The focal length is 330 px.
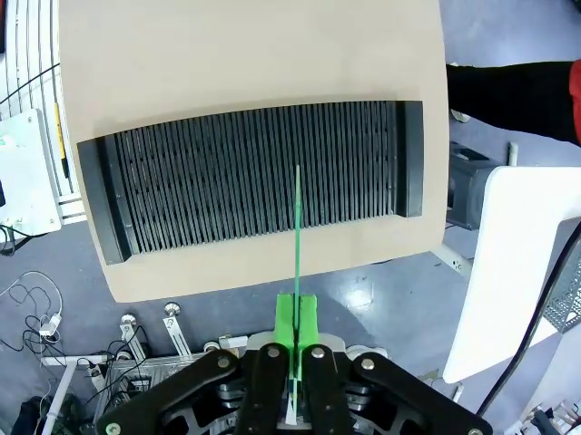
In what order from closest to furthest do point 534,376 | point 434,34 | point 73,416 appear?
point 434,34
point 73,416
point 534,376

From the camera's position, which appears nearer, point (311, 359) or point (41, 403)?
point (311, 359)

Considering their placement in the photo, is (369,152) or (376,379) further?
(369,152)

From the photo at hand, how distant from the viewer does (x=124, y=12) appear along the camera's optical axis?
0.338 metres

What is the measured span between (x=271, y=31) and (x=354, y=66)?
131 millimetres

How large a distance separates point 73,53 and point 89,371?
177.1cm

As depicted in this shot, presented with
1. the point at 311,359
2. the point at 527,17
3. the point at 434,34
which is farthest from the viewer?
the point at 527,17

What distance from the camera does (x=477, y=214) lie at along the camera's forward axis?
115.1 cm

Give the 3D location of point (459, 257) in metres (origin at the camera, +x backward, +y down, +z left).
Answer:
(-0.778, 0.081, -0.454)

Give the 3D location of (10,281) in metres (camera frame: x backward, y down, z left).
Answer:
(-1.299, 0.300, 1.540)

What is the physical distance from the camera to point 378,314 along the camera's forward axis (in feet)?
5.895

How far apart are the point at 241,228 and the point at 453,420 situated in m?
0.413

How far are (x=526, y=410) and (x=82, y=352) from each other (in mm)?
5376

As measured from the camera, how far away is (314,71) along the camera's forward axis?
423 mm

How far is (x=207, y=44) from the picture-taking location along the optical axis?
1.255ft

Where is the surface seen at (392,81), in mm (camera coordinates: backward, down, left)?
(-448, -226, -160)

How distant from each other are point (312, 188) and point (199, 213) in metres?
0.165

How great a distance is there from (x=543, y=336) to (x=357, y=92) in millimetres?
1020

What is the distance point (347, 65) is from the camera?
428mm

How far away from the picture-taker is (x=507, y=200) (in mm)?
579

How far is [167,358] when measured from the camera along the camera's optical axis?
151.3cm

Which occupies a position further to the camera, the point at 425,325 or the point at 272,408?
the point at 425,325

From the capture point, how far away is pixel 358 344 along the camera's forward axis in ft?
6.082
